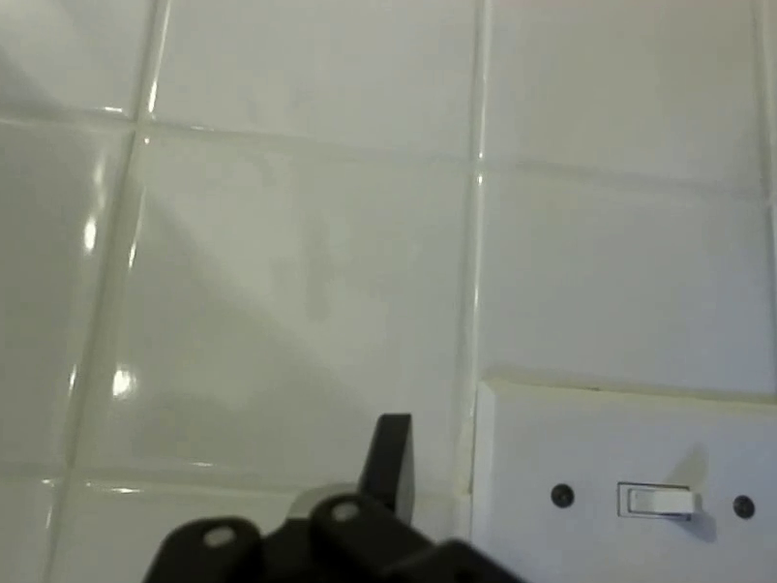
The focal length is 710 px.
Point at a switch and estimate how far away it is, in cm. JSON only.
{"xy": [647, 499], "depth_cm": 22.3}
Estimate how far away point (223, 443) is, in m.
0.214
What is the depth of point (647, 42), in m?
0.273
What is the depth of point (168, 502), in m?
0.208
